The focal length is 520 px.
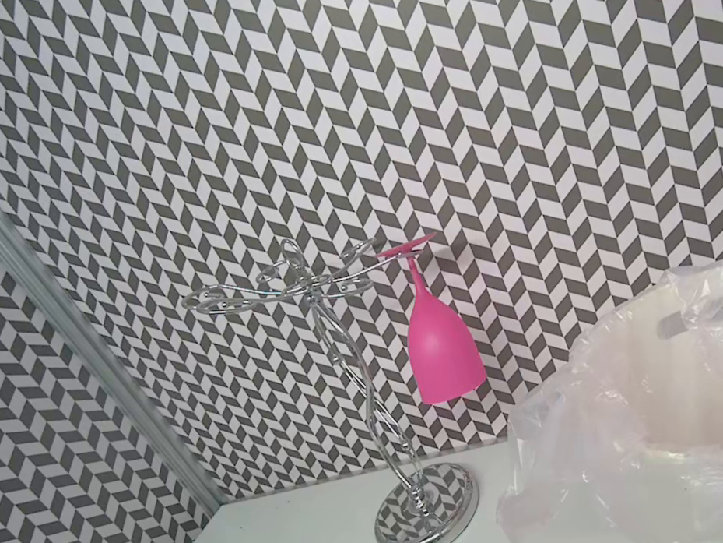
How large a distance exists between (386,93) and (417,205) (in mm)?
117

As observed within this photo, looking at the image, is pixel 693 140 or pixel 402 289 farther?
pixel 402 289

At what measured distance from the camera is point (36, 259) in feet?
2.934

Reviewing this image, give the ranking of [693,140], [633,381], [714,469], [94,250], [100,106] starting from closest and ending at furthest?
1. [714,469]
2. [633,381]
3. [693,140]
4. [100,106]
5. [94,250]

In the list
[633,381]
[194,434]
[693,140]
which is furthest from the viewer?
[194,434]

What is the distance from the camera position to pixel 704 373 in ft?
1.058

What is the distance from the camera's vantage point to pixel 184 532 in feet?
3.186

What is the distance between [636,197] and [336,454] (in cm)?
57.5

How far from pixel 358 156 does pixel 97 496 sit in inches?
26.46

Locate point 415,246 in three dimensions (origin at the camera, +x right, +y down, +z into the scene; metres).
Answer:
(0.066, -0.023, 0.584)

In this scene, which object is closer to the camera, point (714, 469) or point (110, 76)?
point (714, 469)

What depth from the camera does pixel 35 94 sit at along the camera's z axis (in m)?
0.780

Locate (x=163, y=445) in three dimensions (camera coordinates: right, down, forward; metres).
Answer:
(-0.333, 0.290, 0.959)

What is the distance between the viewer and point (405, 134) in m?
0.605

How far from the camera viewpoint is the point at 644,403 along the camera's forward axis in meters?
0.338

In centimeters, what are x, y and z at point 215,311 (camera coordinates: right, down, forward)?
(-19.3, 5.9, 78.3)

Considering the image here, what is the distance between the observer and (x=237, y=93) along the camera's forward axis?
0.667 meters

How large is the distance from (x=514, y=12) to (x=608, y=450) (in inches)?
16.90

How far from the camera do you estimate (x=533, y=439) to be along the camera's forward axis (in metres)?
0.268

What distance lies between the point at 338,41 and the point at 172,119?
0.789 ft

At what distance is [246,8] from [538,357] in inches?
19.50

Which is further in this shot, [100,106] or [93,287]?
[93,287]

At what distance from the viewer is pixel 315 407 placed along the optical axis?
0.814m
